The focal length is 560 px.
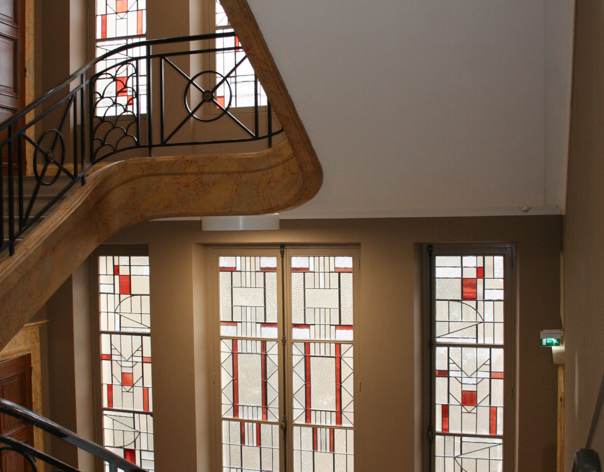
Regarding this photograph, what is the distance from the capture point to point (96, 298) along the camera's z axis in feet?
19.9

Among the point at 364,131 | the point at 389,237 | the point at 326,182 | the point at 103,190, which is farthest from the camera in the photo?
the point at 389,237

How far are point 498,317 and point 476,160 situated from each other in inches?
122

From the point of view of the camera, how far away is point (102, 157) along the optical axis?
12.0 feet

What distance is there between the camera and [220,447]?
5.82 meters

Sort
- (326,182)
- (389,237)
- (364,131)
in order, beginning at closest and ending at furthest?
(364,131), (326,182), (389,237)

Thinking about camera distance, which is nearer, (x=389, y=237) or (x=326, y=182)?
(x=326, y=182)

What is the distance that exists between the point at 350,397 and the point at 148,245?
8.28ft

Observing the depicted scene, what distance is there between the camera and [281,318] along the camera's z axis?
221 inches

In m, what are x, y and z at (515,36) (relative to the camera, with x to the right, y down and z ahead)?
(0.64, -0.60, 1.67)

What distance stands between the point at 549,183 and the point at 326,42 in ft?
4.96

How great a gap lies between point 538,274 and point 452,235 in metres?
0.78

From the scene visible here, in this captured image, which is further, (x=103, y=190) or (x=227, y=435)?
(x=227, y=435)

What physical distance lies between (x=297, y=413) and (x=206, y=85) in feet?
11.2

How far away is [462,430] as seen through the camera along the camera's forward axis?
5.29 metres

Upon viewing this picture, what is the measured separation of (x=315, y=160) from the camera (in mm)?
2691

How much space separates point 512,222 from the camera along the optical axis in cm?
480

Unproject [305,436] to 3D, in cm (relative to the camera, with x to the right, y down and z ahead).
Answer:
(4, 203, 562)

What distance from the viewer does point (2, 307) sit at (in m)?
2.98

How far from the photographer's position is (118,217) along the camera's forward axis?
3756 mm

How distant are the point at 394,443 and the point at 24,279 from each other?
3584 millimetres

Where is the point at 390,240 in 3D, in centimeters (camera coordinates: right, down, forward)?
(81, 4, 510)

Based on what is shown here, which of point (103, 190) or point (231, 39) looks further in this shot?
point (231, 39)
